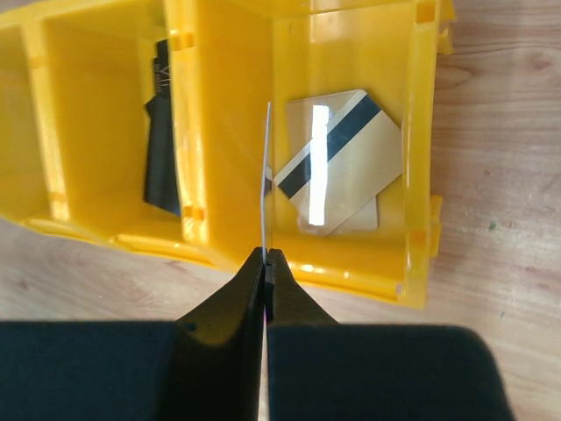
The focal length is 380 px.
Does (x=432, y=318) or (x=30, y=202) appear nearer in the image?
(x=432, y=318)

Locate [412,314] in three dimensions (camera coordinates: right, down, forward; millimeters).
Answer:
(87, 68, 246)

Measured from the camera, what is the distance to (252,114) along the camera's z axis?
23.0 centimetres

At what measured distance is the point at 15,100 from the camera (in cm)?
32.9

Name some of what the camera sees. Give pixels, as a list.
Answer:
- thin card [266,174]

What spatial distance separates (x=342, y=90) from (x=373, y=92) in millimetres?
20

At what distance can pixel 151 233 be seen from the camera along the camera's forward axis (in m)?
0.285

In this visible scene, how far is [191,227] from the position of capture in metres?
0.211

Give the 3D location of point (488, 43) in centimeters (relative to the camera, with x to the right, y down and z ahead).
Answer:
(11.0, -8.8, 19.5)

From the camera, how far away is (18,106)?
0.331 m

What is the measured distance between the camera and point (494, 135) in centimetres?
20.3

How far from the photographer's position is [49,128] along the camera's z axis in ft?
0.816

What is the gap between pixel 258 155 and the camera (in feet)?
0.788

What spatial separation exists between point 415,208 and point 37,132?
34.5 centimetres

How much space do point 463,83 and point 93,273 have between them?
1.232 ft

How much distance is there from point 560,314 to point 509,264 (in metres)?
0.037

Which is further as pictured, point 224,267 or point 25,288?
point 25,288

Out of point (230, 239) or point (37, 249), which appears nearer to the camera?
point (230, 239)
